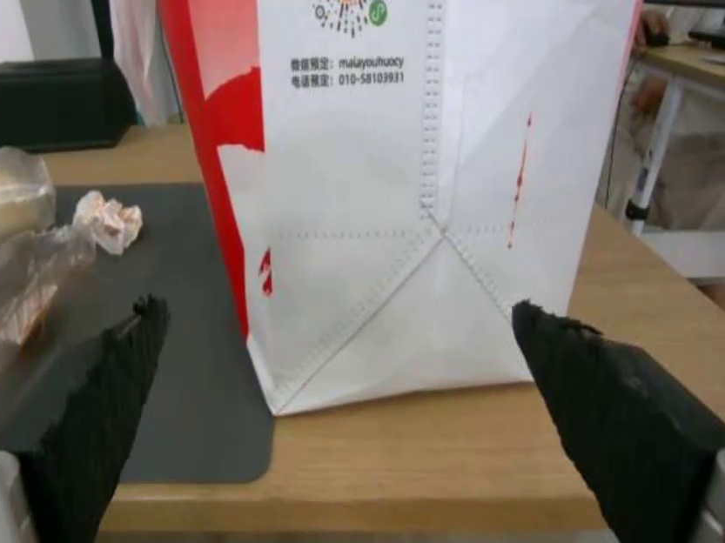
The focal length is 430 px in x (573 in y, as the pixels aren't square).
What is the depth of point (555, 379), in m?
0.109
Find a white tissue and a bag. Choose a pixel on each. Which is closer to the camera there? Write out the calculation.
White tissue: at (115, 224), depth ~ 46.2 cm
Bag: at (399, 153), depth ~ 23.0 cm
Compare the depths: 23.0 < 46.2
Closer to the camera: bag
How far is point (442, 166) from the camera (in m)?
0.233
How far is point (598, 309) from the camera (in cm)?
36.6
